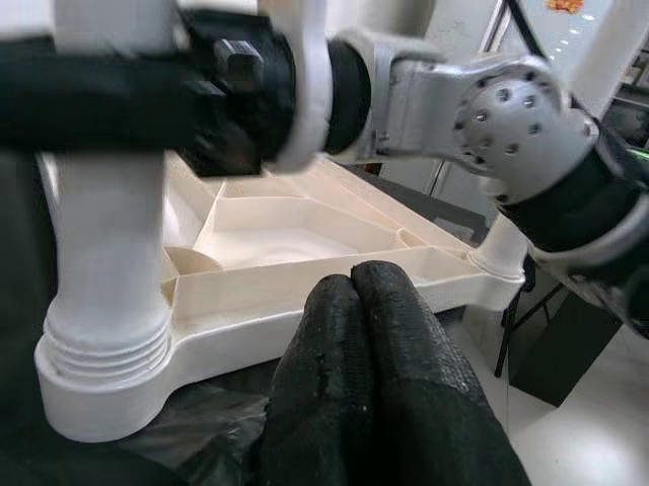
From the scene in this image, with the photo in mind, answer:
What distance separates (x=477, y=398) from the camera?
0.060 metres

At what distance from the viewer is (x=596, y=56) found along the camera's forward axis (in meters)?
0.283

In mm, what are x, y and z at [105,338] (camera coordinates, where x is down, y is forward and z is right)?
(39, 171, -92)

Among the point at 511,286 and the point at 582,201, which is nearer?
the point at 582,201

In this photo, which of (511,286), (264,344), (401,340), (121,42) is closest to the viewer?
(401,340)

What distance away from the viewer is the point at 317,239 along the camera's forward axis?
1.310 feet

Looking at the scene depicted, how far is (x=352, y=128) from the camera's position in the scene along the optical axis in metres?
0.162

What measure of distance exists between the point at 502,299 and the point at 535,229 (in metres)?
0.169

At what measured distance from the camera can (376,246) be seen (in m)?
0.383

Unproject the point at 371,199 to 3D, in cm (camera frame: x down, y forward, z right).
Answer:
(-5.0, 45.4, 4.9)

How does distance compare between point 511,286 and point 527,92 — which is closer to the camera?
point 527,92

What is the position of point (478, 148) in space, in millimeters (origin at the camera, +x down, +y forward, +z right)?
(-43, 179, 66)

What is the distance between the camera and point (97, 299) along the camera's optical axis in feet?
0.546

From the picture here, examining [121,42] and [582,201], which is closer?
[121,42]

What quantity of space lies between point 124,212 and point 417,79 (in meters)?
0.124

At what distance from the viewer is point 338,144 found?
0.165 m

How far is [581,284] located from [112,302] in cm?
22.4

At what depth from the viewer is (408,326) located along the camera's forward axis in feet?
0.224

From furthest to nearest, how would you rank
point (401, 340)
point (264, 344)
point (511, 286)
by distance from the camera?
point (511, 286), point (264, 344), point (401, 340)

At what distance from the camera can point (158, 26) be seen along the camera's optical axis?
0.130 metres

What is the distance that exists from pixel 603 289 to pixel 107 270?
230mm

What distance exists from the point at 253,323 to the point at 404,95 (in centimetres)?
13.5

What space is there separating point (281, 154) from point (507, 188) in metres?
0.112
